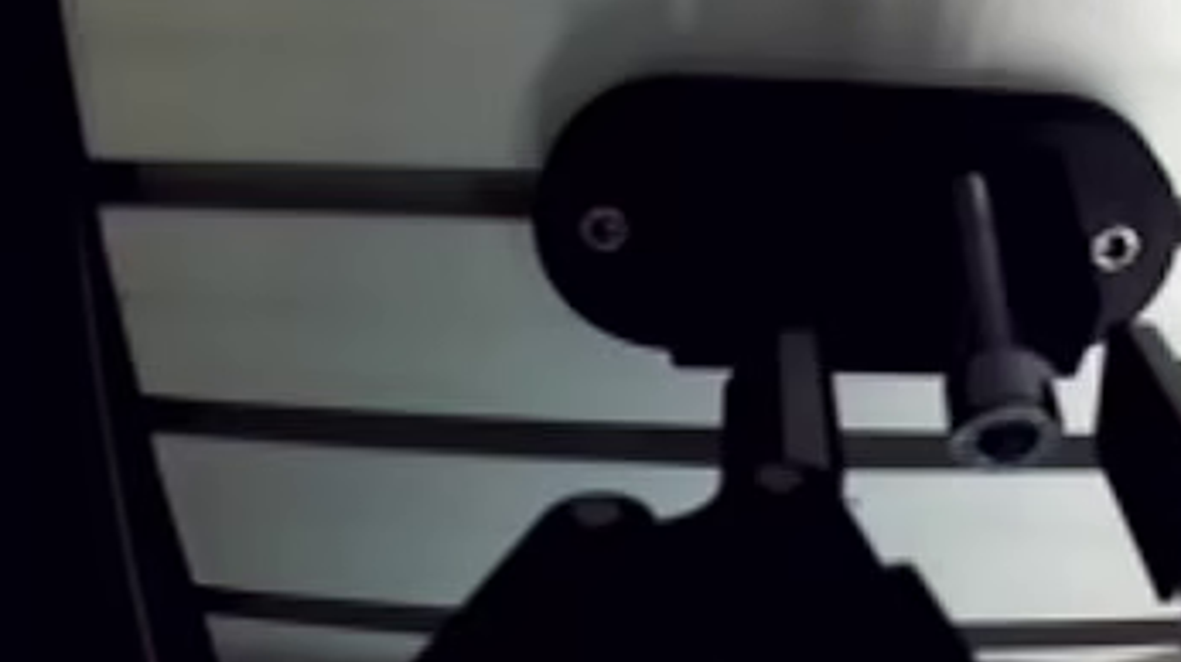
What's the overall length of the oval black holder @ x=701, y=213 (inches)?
4.1 inches.
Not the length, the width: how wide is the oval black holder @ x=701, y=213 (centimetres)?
4.5 centimetres.
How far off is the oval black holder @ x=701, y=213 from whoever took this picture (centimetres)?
20.1 centimetres.
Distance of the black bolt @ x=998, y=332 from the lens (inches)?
6.9 inches.
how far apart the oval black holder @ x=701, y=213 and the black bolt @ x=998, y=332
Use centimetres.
5.1 centimetres.
